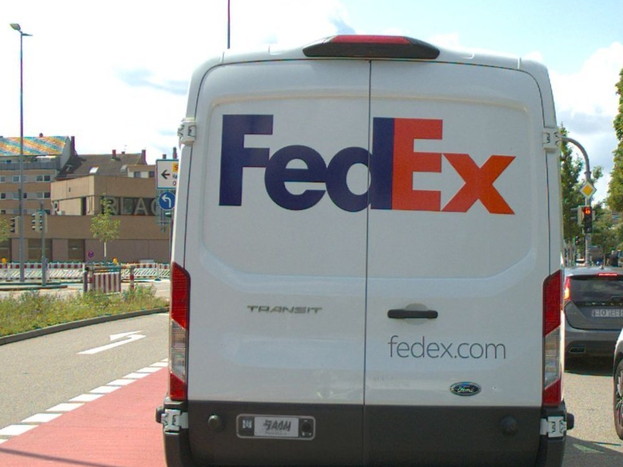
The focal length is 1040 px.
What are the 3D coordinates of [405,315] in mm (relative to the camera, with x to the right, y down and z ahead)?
(444, 370, 4880)

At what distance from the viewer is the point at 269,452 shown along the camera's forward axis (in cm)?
487

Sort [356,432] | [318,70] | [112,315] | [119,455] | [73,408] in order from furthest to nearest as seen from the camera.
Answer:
[112,315]
[73,408]
[119,455]
[318,70]
[356,432]

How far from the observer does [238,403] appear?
4921 millimetres

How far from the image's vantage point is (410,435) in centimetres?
477

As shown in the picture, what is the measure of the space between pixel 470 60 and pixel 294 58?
2.79 feet

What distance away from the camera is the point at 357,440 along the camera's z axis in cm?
473

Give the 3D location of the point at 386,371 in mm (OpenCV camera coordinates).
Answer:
(350, 616, 4842)

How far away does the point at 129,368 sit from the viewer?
47.6ft

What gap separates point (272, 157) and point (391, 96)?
0.63m

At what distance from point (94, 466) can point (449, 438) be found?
12.4ft

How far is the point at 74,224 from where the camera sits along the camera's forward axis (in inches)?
3183

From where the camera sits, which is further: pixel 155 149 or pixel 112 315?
pixel 155 149

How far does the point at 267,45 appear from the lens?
5100 mm

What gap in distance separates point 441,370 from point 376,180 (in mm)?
917

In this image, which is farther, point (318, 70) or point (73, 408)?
point (73, 408)

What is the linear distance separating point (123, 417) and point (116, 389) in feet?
6.86

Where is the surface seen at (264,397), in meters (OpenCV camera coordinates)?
(-0.22, 0.74, 4.92)

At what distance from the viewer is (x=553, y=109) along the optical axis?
16.3 feet

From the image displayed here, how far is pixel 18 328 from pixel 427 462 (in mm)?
15015

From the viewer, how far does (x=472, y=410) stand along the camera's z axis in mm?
4758

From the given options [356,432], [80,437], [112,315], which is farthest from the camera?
[112,315]

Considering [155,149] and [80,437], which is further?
[155,149]
